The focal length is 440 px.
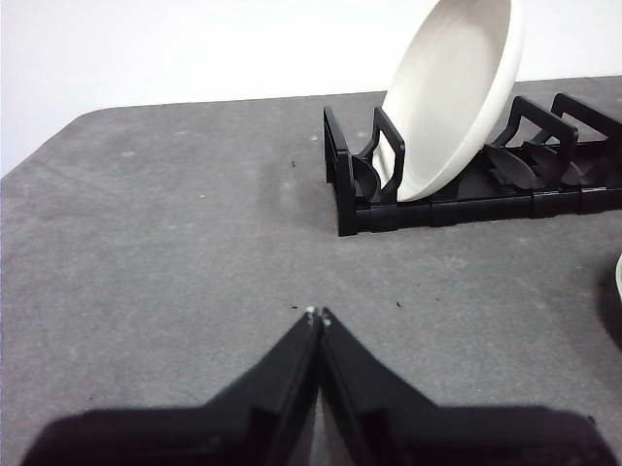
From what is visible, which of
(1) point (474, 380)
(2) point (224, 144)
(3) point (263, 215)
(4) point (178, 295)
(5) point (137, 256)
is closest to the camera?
(1) point (474, 380)

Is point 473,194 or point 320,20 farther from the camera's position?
point 320,20

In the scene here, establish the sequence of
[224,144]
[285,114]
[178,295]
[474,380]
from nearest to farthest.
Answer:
[474,380]
[178,295]
[224,144]
[285,114]

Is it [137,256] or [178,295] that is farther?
[137,256]

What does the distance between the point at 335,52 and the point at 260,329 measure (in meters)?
0.564

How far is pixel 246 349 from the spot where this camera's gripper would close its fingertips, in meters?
0.162

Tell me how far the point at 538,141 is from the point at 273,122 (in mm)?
350

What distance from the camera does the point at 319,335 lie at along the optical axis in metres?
0.110

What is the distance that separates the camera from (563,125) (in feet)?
1.226

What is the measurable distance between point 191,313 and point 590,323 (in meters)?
0.266

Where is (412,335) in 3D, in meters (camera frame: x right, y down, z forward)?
(0.061, 0.066, 0.285)

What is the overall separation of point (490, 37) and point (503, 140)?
139mm

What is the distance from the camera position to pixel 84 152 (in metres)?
0.574

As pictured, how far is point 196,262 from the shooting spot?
1.185ft

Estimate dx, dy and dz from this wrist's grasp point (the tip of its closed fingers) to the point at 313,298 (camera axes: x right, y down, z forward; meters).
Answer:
(-0.003, 0.020, 0.186)

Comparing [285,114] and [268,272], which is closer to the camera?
[268,272]

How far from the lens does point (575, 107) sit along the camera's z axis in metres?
0.422

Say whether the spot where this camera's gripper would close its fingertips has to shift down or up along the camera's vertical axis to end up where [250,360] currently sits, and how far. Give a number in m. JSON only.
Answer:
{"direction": "down", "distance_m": 0.052}

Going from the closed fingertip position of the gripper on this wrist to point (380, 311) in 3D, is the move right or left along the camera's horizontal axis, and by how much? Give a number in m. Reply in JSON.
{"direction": "right", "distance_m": 0.043}

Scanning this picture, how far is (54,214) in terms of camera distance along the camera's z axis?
44.0cm

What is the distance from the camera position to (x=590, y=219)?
390 mm

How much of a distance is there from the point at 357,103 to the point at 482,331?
1.626 ft

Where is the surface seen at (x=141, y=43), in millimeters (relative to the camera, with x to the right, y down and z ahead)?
(-275, -298, 692)

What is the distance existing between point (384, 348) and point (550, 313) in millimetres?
117

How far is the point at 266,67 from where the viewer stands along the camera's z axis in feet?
2.386

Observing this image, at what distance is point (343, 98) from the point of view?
72.3 cm

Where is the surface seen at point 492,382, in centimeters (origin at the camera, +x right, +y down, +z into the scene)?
(10.0, 8.5, 25.4)
